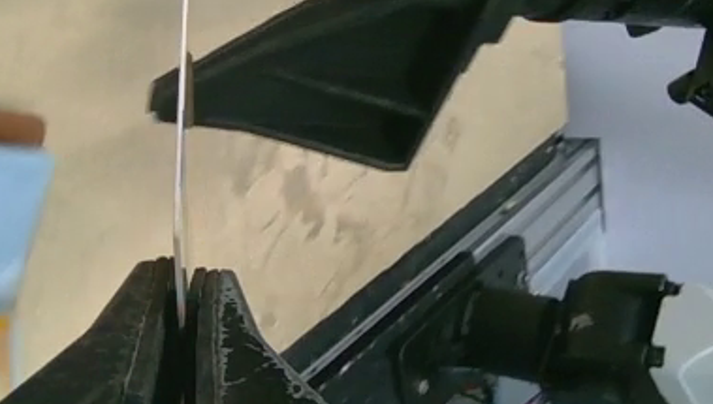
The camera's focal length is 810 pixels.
In this image, the depth of the spot at pixel column 367, row 190 is roughly 52.4 centimeters.
Looking through the camera, the spot at pixel column 633, row 297 is about 54.8 centimeters away.
The spot at pixel column 563, row 79 has a depth from the camera of 78.4 centimeters.
Between the spot at pixel column 633, row 297 and the spot at pixel column 364, row 245, the distance is 17.4 centimeters.
The additional distance from the camera to the spot at pixel column 439, row 337, beyond the spot at pixel column 350, row 14, is 36.9 centimeters.
The spot at pixel column 364, row 245 lies at roughly 52.5 centimeters from the camera.
The camera's distance to the spot at pixel column 597, row 158 comes out to 84.9 centimeters.
